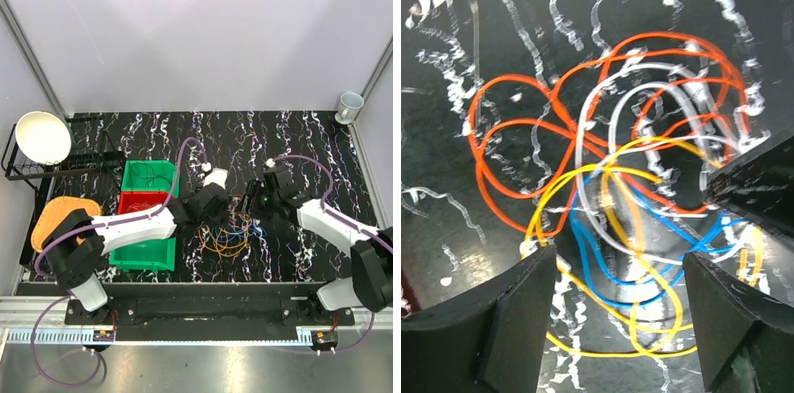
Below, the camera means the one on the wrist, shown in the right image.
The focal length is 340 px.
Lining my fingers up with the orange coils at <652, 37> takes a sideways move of 1.8 centimetres right.
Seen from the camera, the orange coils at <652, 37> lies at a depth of 23.1 centimetres.
